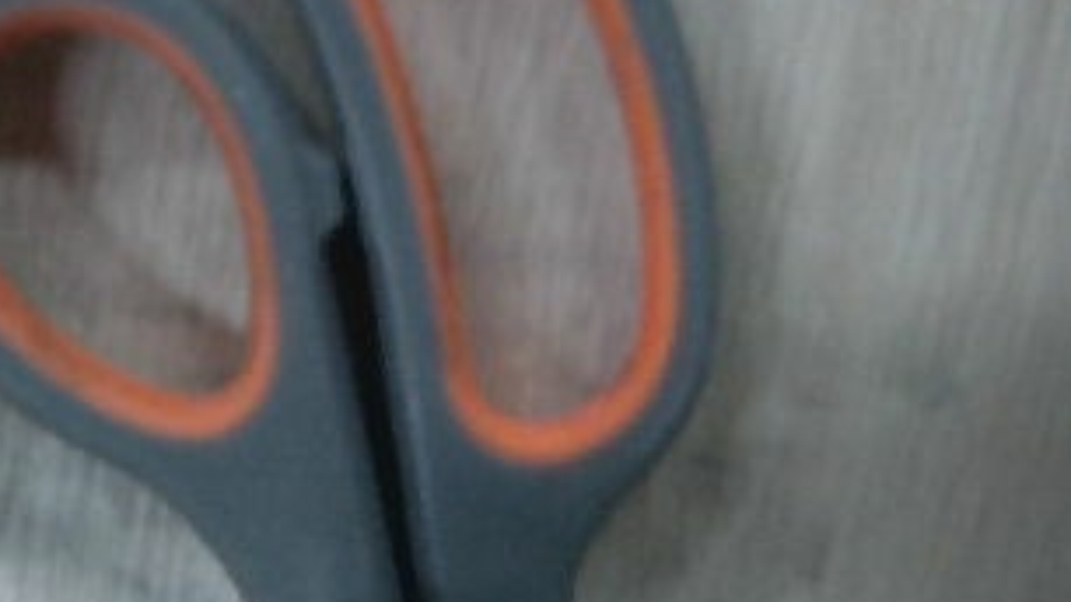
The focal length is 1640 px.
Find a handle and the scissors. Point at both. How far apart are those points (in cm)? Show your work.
Handle: pixel (505, 488), depth ≈ 15.5 cm
Scissors: pixel (397, 519), depth ≈ 15.9 cm
Offset across the image ≈ 1.1 cm
Depth offset = 15.9 - 15.5 = 0.4 cm
Distance = sqrt(offset across the image^2 + depth offset^2) = sqrt(1.1^2 + 0.4^2) = 1.2 cm
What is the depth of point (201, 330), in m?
0.17
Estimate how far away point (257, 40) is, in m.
0.16
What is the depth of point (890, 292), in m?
0.17
